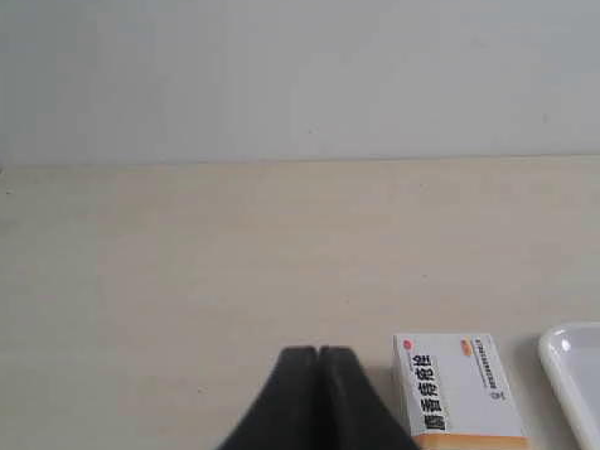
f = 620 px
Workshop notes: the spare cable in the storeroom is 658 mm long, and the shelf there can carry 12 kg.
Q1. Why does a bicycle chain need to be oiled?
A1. Oil reduces friction and wear between the moving links and helps prevent rust.

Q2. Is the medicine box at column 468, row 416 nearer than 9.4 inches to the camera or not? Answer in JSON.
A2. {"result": false}

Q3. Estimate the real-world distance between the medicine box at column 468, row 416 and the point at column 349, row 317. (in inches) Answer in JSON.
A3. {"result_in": 5.6}

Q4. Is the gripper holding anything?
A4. No, the gripper doesn't appear to be holding anything.

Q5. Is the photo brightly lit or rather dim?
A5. The photo is rather dim, with soft, muted lighting.

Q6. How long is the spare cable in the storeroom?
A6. 658 mm

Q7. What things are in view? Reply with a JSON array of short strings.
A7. ["light wooden-looking surface", "pale wall or panel", "white box with Chinese text", "white tray-like object", "black gripper"]

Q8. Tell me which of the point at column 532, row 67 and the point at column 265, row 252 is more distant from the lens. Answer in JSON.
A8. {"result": "point at column 532, row 67"}

